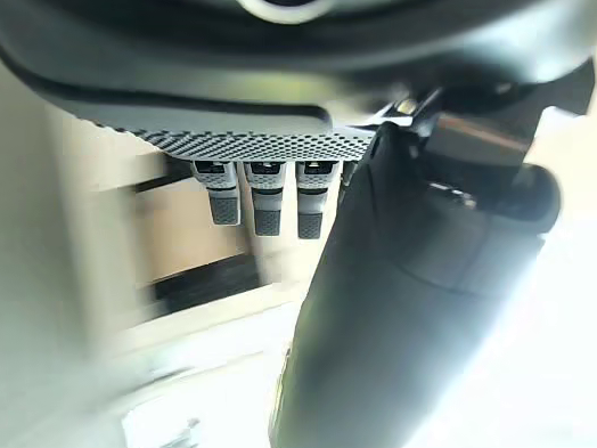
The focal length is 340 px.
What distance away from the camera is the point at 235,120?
6.2 centimetres

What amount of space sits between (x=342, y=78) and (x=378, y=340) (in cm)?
5.1

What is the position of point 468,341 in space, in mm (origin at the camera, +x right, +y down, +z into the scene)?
(33, 23, 68)

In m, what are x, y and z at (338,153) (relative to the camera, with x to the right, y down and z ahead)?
(0.011, -0.020, 0.098)

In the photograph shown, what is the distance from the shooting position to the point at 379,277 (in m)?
0.07

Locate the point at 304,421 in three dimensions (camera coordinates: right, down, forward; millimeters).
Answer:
(2, 53, 93)

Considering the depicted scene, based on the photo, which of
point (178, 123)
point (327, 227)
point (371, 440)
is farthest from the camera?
point (327, 227)

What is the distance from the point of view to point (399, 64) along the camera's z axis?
0.05 meters

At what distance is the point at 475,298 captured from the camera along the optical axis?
0.06m

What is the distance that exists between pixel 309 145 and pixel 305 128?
0.02m

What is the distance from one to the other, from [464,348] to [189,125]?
0.07 m

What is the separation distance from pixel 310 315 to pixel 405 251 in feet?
0.10

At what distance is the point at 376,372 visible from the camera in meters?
0.07

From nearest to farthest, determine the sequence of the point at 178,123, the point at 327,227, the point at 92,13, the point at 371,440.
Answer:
the point at 92,13
the point at 178,123
the point at 371,440
the point at 327,227

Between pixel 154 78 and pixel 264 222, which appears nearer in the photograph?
pixel 154 78

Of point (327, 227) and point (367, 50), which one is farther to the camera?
point (327, 227)

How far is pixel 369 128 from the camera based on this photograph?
0.211 feet

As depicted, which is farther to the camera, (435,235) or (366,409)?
(366,409)

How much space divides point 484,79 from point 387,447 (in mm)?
86

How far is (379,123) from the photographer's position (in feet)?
0.20

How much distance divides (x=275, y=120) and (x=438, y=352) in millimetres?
56

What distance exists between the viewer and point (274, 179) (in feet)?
0.52

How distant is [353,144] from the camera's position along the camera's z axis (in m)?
0.09
